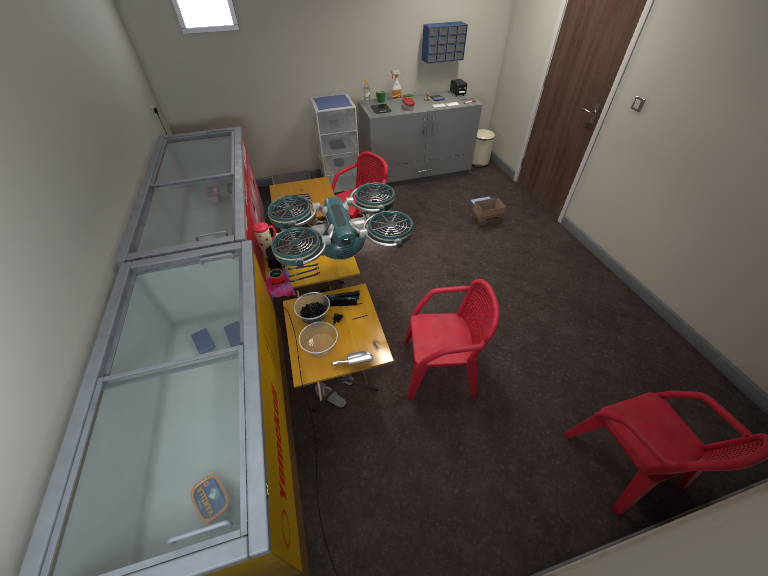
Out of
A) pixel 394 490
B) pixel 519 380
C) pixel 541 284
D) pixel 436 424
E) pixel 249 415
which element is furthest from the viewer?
pixel 541 284

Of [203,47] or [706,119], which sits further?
[203,47]

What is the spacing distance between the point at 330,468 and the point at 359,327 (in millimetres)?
804

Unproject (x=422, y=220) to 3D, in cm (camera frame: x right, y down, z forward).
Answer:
(39.2, -68.6, 363.2)

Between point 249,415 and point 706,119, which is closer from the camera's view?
point 249,415

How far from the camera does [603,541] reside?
1755 mm

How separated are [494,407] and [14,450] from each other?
218.1 centimetres

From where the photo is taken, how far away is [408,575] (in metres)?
1.673

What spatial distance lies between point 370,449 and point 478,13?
408.0 centimetres

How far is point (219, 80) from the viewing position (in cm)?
332.6

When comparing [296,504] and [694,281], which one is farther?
[694,281]

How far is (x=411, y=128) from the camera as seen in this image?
3638 millimetres

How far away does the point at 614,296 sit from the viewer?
2.879 m

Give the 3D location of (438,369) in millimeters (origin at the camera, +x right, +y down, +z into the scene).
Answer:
(371, 555, 2433)

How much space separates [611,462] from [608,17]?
121.07 inches

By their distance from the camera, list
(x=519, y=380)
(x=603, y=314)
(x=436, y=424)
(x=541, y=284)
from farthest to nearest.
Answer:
(x=541, y=284), (x=603, y=314), (x=519, y=380), (x=436, y=424)

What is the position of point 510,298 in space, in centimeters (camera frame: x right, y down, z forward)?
(101.9, 8.5, 287.7)

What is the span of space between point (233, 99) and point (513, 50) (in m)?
2.891

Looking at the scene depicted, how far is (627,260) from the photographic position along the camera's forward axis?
2.927m

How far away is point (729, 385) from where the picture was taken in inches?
91.56

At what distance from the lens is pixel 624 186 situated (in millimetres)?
2810

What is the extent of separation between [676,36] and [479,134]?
2.060 m

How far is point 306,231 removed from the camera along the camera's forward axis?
1.878m
